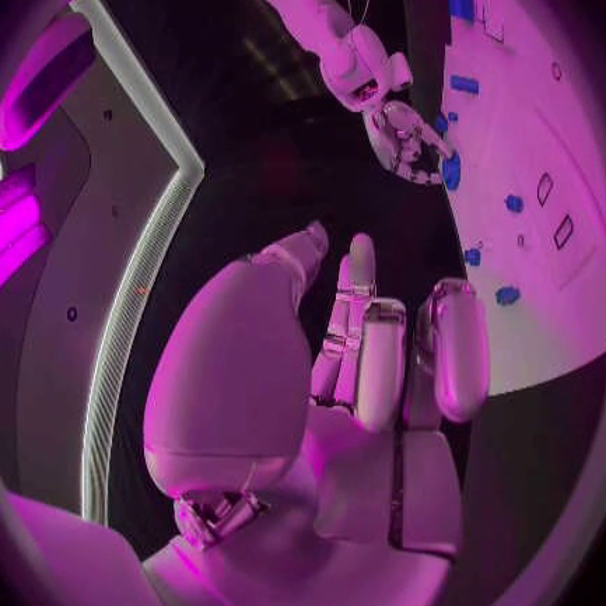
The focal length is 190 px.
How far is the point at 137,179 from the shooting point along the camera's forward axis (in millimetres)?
1018

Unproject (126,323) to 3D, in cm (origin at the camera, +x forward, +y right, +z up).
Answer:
(103.0, -127.8, -13.7)

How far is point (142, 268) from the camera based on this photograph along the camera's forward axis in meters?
1.130

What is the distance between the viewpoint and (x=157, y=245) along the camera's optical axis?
1.235m

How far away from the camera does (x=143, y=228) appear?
1123 mm

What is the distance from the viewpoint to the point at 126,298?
1.030 m

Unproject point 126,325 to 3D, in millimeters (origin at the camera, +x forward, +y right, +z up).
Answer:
(1030, -1279, -145)

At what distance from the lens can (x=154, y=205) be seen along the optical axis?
1.186 metres

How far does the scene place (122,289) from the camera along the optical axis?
998 millimetres

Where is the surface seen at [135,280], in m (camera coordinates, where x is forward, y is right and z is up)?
(1.085, -1.246, 0.122)

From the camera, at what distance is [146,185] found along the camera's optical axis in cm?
109.3

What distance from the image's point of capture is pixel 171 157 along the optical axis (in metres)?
1.247
